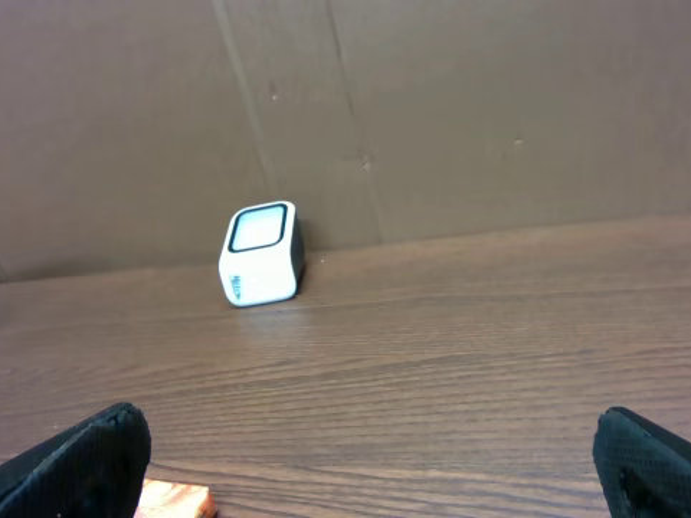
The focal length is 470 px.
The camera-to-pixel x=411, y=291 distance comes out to 51.7 cm.
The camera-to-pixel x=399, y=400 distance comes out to 36.7 cm.
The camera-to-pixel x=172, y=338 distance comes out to 55.0 cm.
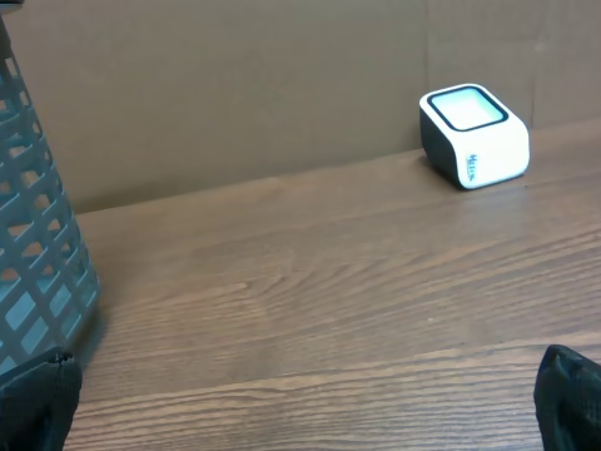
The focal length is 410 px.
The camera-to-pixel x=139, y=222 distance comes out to 58.0 cm.
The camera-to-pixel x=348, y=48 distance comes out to 54.4 cm.
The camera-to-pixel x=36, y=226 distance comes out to 29.3 cm.
